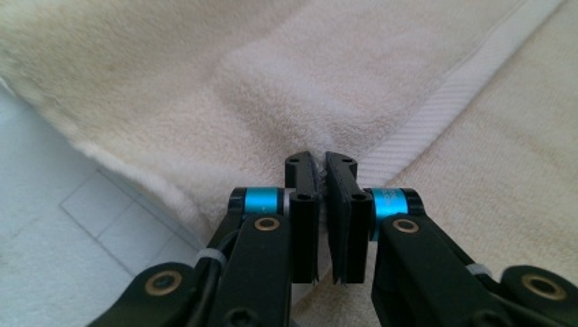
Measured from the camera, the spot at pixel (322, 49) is 16 cm away.
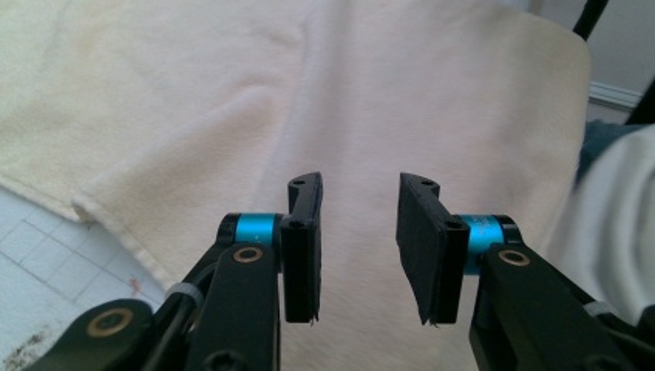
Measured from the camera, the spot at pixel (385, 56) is 28 cm away.
